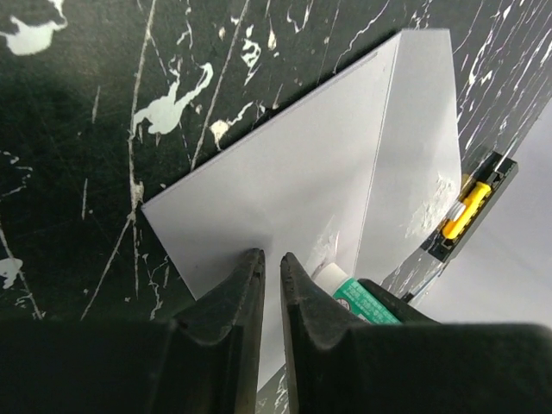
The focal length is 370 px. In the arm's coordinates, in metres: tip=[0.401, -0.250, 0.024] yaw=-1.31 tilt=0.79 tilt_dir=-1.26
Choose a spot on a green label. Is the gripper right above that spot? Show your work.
Green label: pixel (352, 297)
Spot straight below the gripper: (264, 249)
Error right in the picture ≈ 0.039 m
Error up in the picture ≈ -0.058 m
Picture right, in the arm's axes = (cos(yaw), sin(yaw)) = (cos(-1.31), sin(-1.31)) = (0.258, -0.966)
Picture up, in the arm's axes = (-sin(yaw), cos(yaw)) = (0.966, 0.258)
Move = error right * picture right + error up * picture up = 0.039 * (0.258, -0.966) + (-0.058) * (0.966, 0.258) = (-0.046, -0.053) m
Target = tip + move = (0.401, -0.250) + (-0.046, -0.053) = (0.355, -0.303) m
Length of the move = sqrt((-0.046)^2 + (-0.053)^2) = 0.070 m
Lined up (within 0.02 m)? 0.070 >= 0.02, so no
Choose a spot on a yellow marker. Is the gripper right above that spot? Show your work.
Yellow marker: pixel (485, 189)
Spot straight below the gripper: (264, 249)
Error right in the picture ≈ 0.364 m
Error up in the picture ≈ -0.210 m (as if seen from straight overhead; perspective puts the point's pixel above the landing spot)
Picture right, in the arm's axes = (cos(yaw), sin(yaw)) = (cos(-1.31), sin(-1.31)) = (0.258, -0.966)
Picture up, in the arm's axes = (-sin(yaw), cos(yaw)) = (0.966, 0.258)
Move = error right * picture right + error up * picture up = 0.364 * (0.258, -0.966) + (-0.210) * (0.966, 0.258) = (-0.109, -0.406) m
Target = tip + move = (0.401, -0.250) + (-0.109, -0.406) = (0.292, -0.656) m
Length of the move = sqrt((-0.109)^2 + (-0.406)^2) = 0.420 m
Lined up (within 0.02 m)? 0.420 >= 0.02, so no
